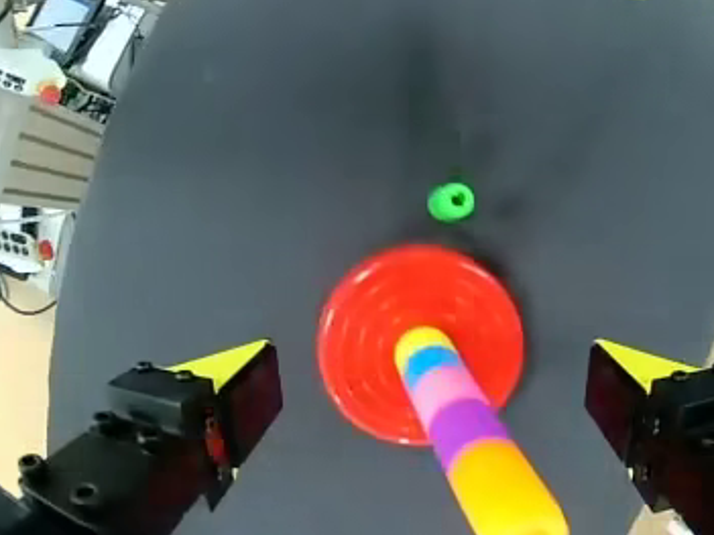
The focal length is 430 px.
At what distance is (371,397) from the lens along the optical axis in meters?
0.34

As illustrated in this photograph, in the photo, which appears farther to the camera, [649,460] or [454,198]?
[454,198]

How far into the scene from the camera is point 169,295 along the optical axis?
0.37 metres

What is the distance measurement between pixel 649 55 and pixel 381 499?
1.735 feet

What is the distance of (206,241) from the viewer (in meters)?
0.36

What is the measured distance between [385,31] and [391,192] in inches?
5.72

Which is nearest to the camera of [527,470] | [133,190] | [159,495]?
[159,495]

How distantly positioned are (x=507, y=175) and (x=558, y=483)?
31.9 cm

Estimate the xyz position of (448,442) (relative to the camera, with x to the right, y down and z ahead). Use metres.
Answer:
(0.036, 0.078, 0.176)

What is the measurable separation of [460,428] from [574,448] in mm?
277

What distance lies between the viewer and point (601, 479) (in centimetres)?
37.1

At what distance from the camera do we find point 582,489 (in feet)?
1.22

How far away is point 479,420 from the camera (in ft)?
0.60

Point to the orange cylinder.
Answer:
(509, 507)

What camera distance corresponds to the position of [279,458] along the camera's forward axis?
0.38 m

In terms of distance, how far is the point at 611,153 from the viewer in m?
0.34

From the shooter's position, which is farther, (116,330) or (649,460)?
(116,330)

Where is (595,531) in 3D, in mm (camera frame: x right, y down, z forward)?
(248, 326, 378)
